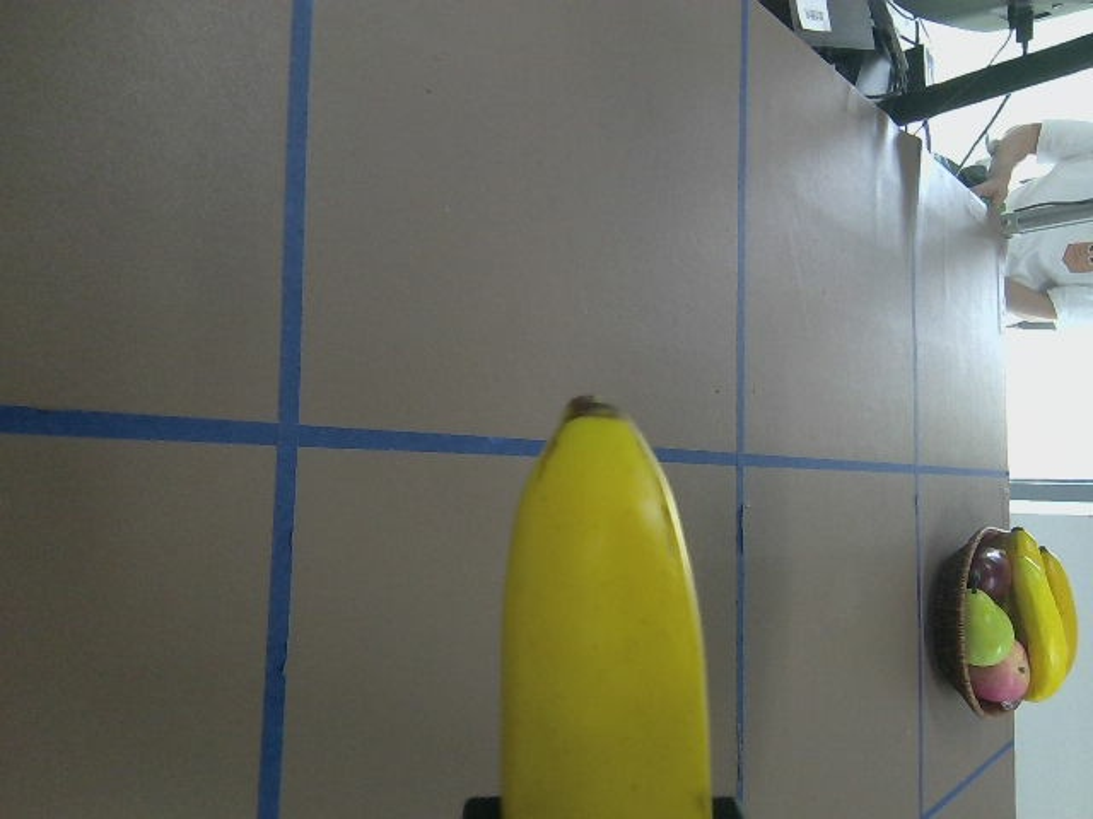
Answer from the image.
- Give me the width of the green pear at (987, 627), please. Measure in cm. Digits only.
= 5.5
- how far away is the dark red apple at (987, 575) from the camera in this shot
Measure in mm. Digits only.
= 927
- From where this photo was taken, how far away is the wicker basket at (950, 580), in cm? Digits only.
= 94.1
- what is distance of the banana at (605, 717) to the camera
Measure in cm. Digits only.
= 13.0
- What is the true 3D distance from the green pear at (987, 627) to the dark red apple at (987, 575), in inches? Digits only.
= 2.5
